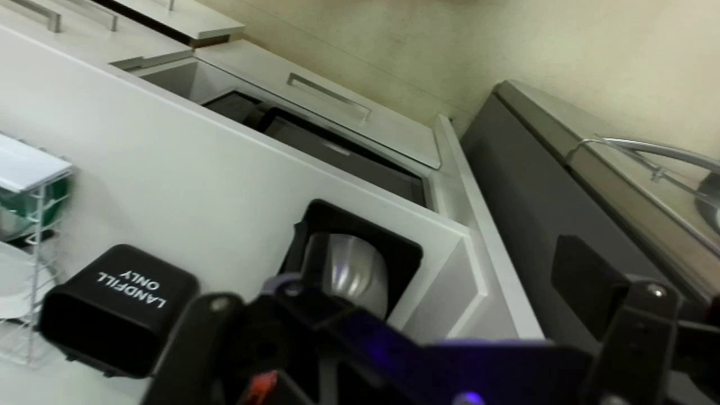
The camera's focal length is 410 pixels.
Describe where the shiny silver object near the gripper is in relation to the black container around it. The shiny silver object is in or just over the open black container.
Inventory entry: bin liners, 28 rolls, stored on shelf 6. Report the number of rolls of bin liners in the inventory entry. 28 rolls
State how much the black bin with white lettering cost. The photo can't show its price.
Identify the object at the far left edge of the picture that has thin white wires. It is a white wire rack that looks like a dish rack, with dishes in it.
What's the distance from my viewpoint to pixel <698, 99>? 1.44 metres
